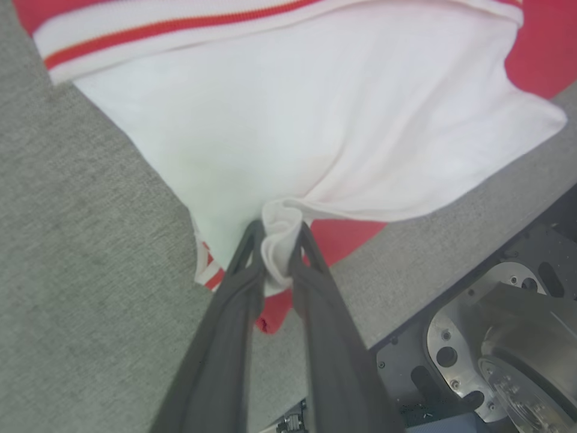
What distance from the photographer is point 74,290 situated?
0.407 feet

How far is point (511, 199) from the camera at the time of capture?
0.165 meters

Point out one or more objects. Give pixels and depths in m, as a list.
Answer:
- white sleeve (299, 120): 0.127 m

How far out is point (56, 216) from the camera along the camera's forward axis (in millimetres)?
120

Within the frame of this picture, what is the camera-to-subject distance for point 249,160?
0.418 feet

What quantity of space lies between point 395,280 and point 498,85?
112 mm

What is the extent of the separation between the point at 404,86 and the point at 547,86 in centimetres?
9.8

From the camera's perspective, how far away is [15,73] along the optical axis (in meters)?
0.114

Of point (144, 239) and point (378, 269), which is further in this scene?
point (378, 269)

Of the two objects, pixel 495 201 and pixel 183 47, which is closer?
pixel 183 47

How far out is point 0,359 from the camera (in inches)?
4.82

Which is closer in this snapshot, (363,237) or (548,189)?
(363,237)

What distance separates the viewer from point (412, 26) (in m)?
0.128

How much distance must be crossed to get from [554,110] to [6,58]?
0.881ft

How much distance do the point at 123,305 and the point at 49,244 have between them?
39 mm

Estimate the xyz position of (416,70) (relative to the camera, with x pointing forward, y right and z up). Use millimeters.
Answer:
(129, 58, 66)

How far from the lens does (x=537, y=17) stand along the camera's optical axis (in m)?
0.144

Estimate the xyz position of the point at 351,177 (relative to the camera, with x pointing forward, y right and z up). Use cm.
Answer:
(13.2, 2.8, 1.8)
